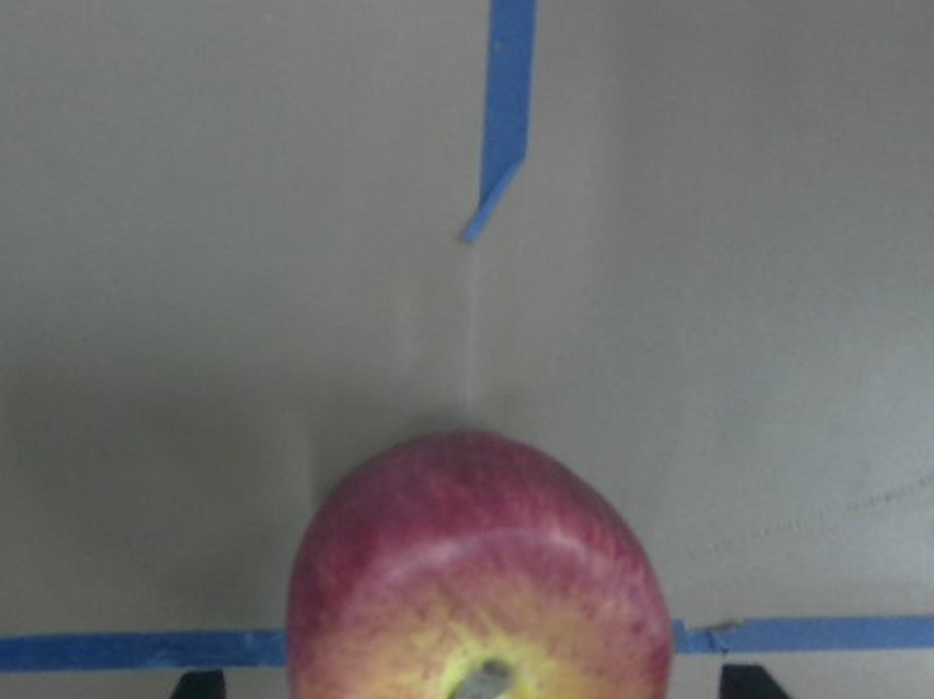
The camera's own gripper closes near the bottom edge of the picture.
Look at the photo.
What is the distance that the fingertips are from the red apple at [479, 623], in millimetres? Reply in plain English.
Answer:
35 mm from the fingertips.
